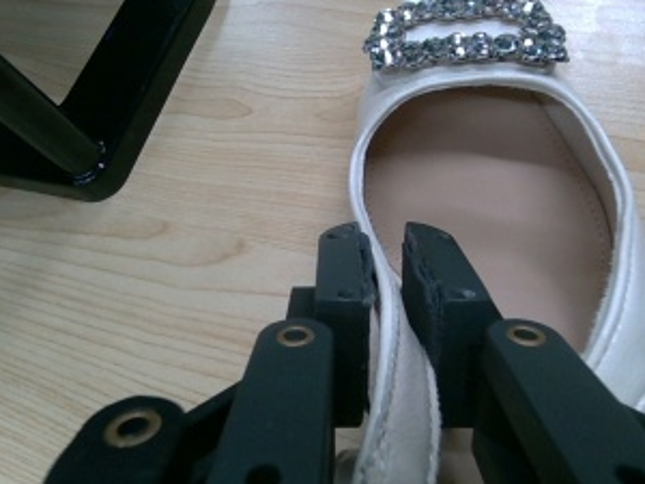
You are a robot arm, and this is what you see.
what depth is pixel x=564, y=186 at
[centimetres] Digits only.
15.3
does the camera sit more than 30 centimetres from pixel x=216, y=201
no
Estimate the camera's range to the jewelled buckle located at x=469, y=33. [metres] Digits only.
0.137
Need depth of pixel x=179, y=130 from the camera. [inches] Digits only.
7.9
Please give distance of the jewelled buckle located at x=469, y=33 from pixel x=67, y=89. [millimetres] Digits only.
189
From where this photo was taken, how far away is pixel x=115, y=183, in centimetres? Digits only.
19.2
